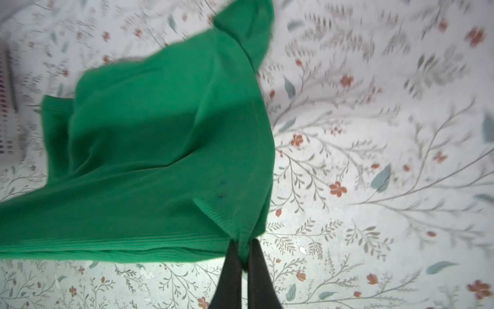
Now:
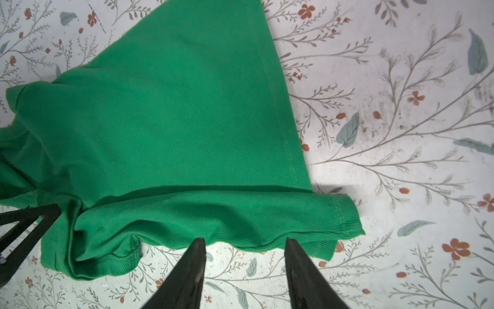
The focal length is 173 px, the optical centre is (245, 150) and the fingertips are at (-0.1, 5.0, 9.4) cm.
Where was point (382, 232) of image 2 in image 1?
[412, 269]
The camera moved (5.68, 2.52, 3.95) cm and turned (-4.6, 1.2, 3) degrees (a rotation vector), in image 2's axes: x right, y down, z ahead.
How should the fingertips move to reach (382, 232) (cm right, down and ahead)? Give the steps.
Match in image 1: (412, 269)
Lens distortion: small
With the camera's turn undone = (412, 269) rotated by (4.6, -1.2, -3) degrees = (403, 240)
Parallax in x = 403 - 382 = 21 px
Pixels from centre = 403 - 245 = 158 px
Depth = (focal length * move right - pixels from centre * move ahead) / parallax = (173 * 5.68 - 158 * 3.95) / 21 = (982.64 - 624.1) / 21 = 358.54 / 21 = 17.1 cm
Right of the camera ~ 13.6 cm
Down from the camera ~ 7.6 cm
Offset = (right, down, depth) - fingertips = (13.6, 7.6, 17.1) - (-0.1, 5.0, 9.4) = (13.7, 2.6, 7.7) cm
Would closing now pinch that exact spot? no
